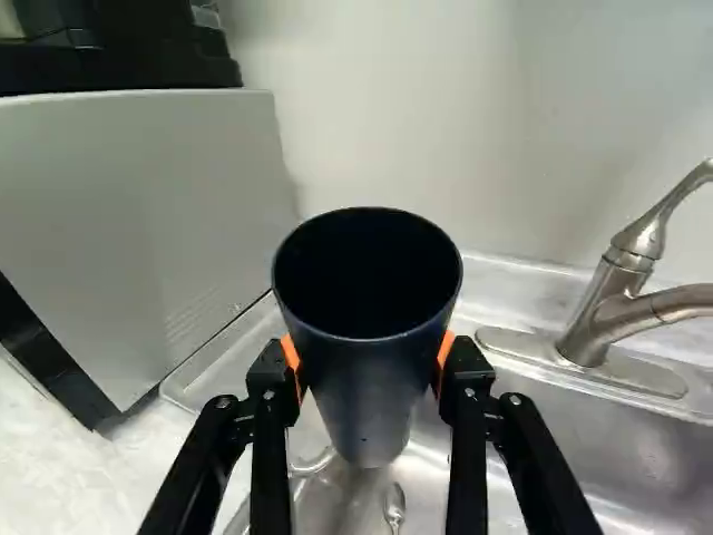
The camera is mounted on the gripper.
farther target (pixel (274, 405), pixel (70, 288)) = pixel (70, 288)
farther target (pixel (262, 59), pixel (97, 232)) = pixel (262, 59)
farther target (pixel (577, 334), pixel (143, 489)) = pixel (577, 334)
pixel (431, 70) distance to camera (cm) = 33.1
